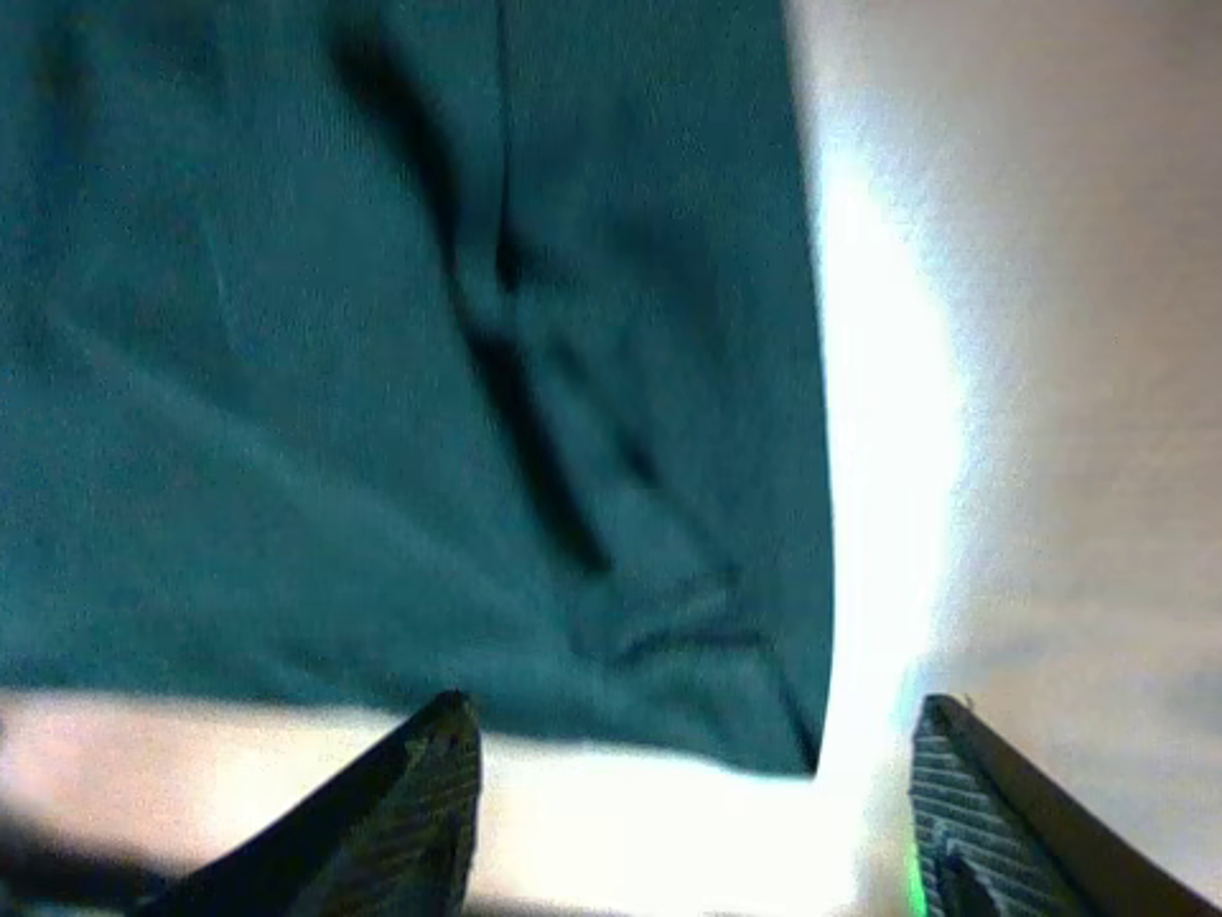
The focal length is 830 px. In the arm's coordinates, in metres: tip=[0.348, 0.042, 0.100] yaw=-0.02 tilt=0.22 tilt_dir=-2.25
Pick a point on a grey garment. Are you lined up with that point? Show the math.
Grey garment: pixel (357, 390)
Going straight down, the gripper lands at: (769, 324)
Offset right in the image ≈ -0.109 m
Offset up in the image ≈ -0.028 m
Image right, in the arm's axes = (cos(yaw), sin(yaw)) = (cos(-0.02), sin(-0.02)) = (1.000, -0.020)
Image up, in the arm's axes = (-sin(yaw), cos(yaw)) = (0.020, 1.000)
Move = offset right × image right + offset up × image up = -0.109 × (1.000, -0.020) + (-0.028) × (0.020, 1.000) = (-0.110, -0.026) m
Target = tip + move = (0.348, 0.042) + (-0.110, -0.026) = (0.238, 0.016) m
Distance to move = √((-0.110)² + (-0.026)²) = 0.113 m
Lined up (within 0.02 m)? 0.113 ≥ 0.02, so no
